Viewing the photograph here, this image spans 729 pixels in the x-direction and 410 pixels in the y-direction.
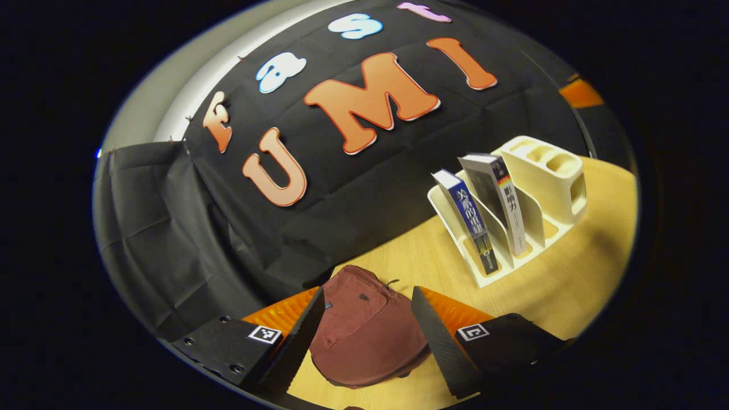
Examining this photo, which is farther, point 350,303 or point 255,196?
point 255,196

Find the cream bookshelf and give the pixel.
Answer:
[561, 171]

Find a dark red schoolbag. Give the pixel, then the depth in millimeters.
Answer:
(365,333), 319 millimeters

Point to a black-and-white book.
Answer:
(500,196)

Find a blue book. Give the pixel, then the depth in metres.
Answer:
(468, 220), 0.283 metres

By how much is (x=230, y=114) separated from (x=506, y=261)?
44.54 inches

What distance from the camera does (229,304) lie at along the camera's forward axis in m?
0.587

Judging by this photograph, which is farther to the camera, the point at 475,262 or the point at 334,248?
the point at 334,248

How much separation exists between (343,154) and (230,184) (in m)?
0.591

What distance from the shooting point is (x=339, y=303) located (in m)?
0.438

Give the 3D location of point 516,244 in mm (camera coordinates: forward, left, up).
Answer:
(284, -334, -86)

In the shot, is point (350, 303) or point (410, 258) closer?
point (350, 303)

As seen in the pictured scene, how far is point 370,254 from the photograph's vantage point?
77.1cm

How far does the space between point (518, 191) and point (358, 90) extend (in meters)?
0.558

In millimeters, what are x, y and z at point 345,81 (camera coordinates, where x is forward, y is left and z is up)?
(466, 58, 487)

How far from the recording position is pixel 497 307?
0.226 metres

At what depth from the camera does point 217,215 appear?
2.393ft

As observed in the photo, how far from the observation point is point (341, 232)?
2.405ft

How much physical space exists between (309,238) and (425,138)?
2.122 ft

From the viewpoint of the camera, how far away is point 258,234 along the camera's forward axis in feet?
2.626

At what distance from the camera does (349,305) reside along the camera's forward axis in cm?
41.6
